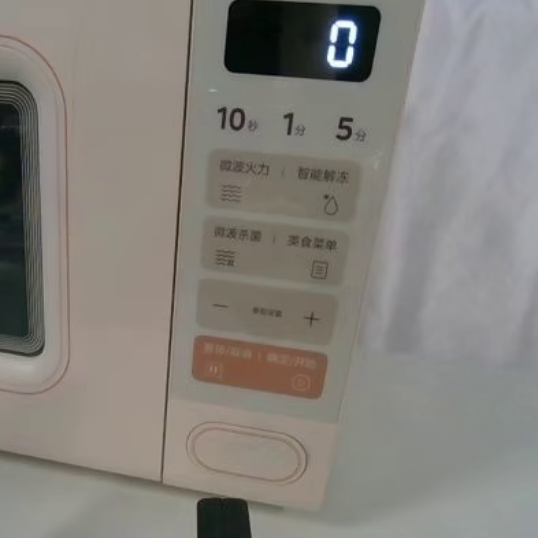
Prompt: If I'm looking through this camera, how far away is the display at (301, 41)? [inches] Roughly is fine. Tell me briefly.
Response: The distance between the lens and the display at (301, 41) is 7 in.

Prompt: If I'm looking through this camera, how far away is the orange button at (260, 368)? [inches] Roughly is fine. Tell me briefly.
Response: The distance between the lens and the orange button at (260, 368) is 9 in.

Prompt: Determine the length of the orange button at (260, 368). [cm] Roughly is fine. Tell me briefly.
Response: Tip to tip, the orange button at (260, 368) measures about 6 cm.

